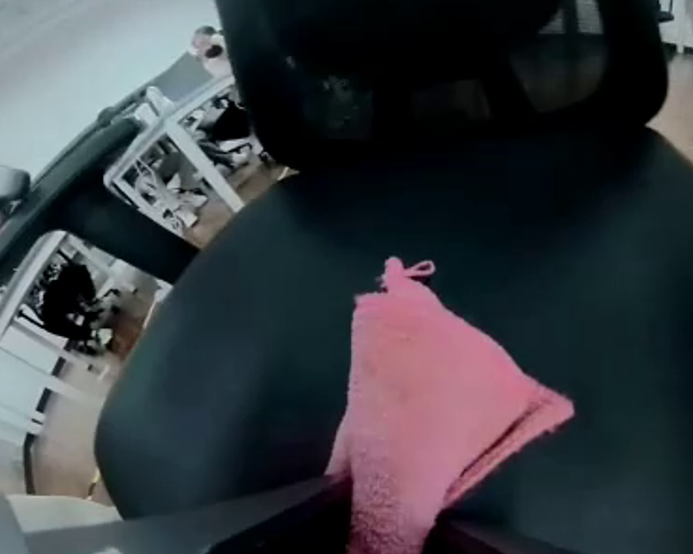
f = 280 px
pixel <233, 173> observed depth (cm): 273
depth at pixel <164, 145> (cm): 245
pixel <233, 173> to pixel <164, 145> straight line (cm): 70
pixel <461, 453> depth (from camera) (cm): 8
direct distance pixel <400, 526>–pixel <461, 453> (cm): 3
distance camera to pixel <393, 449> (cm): 8
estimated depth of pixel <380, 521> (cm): 7
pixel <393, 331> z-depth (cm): 10
